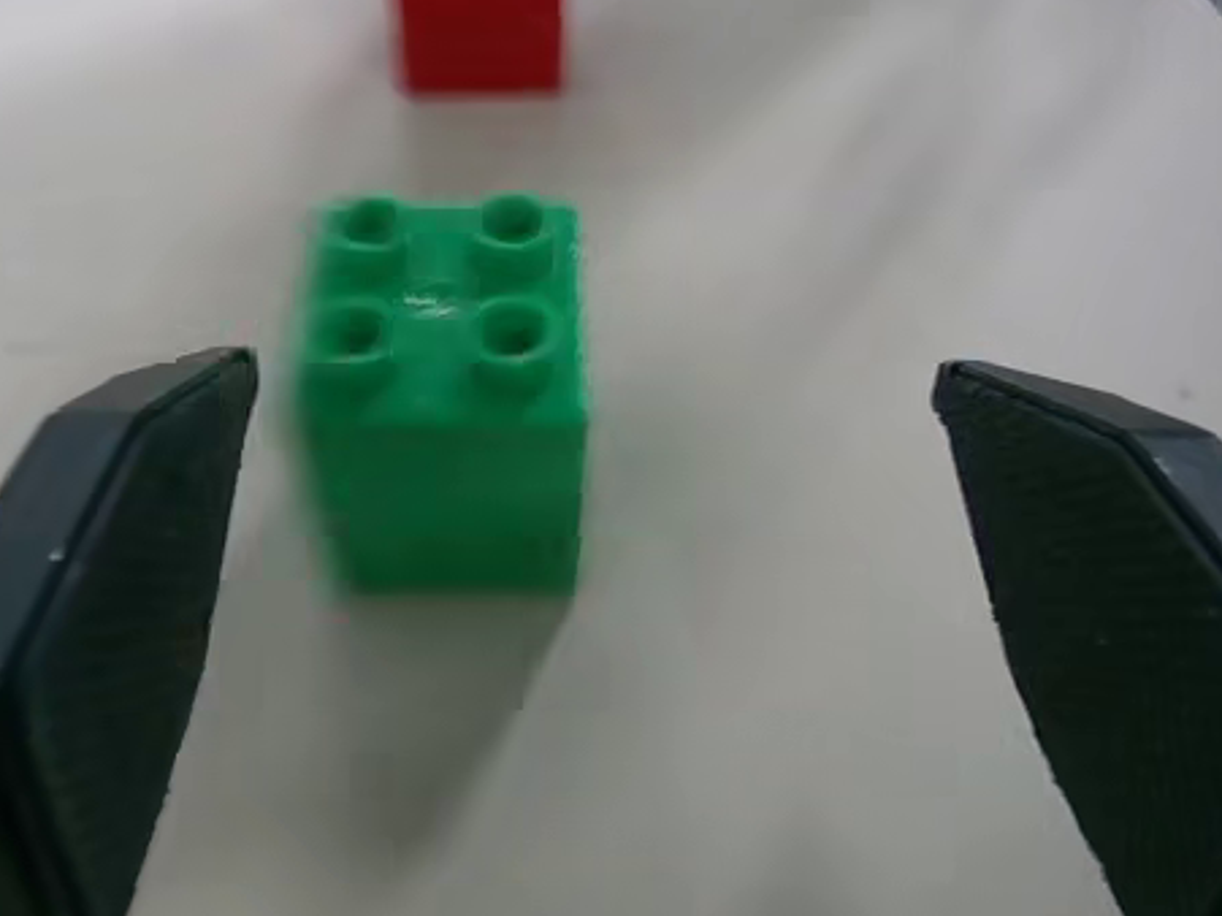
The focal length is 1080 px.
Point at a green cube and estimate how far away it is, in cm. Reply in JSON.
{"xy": [451, 386], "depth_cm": 11.4}
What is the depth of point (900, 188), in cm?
18.4
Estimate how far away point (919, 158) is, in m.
0.189
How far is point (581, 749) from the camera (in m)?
0.120
